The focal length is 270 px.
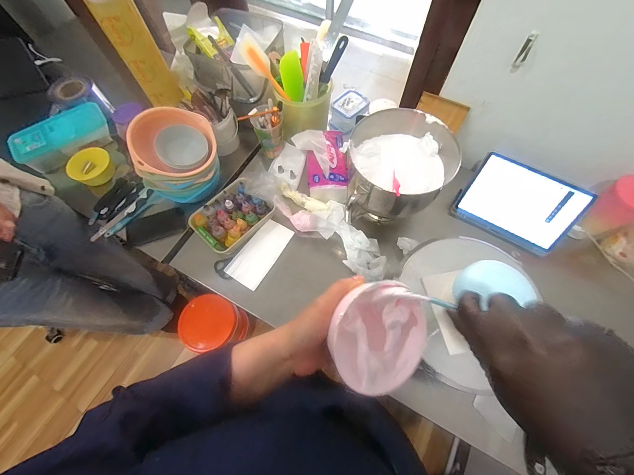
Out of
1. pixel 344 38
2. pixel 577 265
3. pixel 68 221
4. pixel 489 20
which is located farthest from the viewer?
pixel 577 265

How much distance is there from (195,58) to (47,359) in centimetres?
148.4

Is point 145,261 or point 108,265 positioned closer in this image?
point 108,265

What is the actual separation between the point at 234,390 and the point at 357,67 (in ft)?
7.115

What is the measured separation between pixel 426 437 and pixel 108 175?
5.093ft

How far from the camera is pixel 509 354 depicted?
0.578ft

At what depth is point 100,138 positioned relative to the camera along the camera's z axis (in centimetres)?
85.0

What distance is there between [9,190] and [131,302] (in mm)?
595

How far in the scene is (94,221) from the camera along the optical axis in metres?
0.752

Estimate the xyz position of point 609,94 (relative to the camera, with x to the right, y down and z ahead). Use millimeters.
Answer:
(673, -329, 621)

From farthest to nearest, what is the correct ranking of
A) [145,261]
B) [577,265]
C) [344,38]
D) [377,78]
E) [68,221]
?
[377,78]
[145,261]
[577,265]
[68,221]
[344,38]

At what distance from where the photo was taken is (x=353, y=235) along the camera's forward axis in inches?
27.91

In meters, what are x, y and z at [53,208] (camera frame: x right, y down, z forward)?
(-0.689, -0.076, 0.708)

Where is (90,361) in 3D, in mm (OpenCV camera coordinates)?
(-1052, 579, 1257)

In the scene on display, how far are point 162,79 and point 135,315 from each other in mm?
906

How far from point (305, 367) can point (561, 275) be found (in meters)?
0.970

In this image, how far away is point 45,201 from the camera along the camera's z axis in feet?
2.274

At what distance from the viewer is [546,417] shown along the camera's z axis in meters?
0.167

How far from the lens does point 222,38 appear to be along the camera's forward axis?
2.586ft

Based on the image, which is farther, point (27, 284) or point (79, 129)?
point (79, 129)

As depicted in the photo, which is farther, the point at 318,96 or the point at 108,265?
the point at 108,265

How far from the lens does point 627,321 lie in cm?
69.2

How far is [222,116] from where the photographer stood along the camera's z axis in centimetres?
78.6
